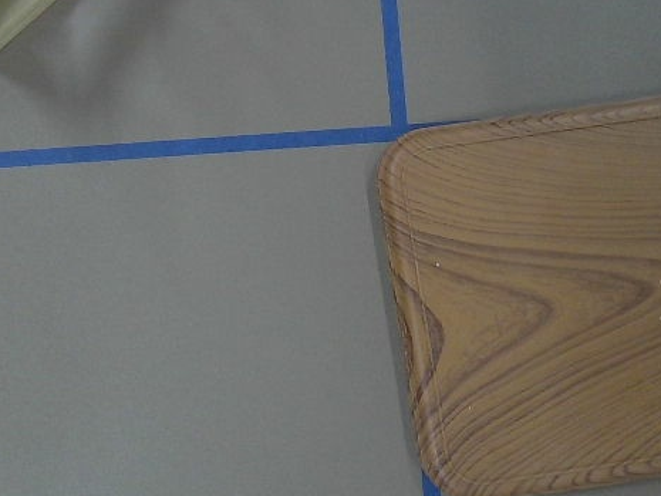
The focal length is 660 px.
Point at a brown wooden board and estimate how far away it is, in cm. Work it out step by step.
Position in the image: (562, 245)
Edges: (555, 114), (604, 483)
Apparent size = √((604 - 555)² + (483 - 114)²) = 372 px
True size ≈ 21.3 cm
Distance from the camera = focal length · true size / apparent size = 660 · 21.3 / 372 = 37.8 cm
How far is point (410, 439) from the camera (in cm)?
38.5
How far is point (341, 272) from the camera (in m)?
0.397
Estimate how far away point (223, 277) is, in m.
0.398
